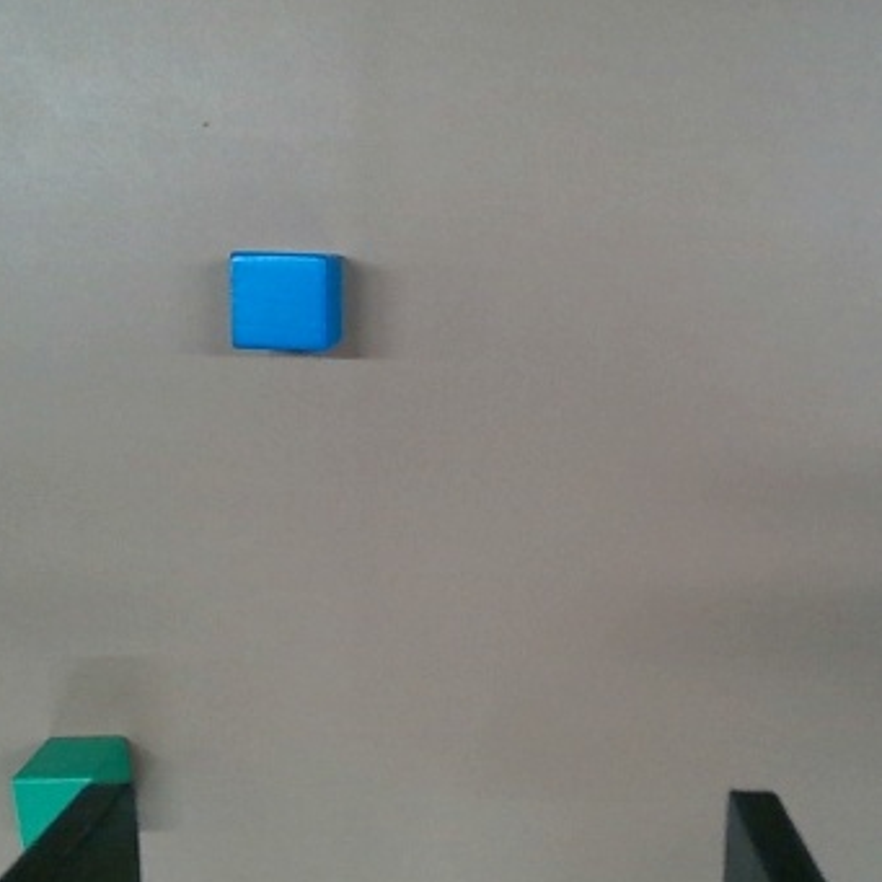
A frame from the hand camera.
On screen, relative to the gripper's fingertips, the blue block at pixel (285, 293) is higher.
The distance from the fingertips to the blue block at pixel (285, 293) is 390 mm.
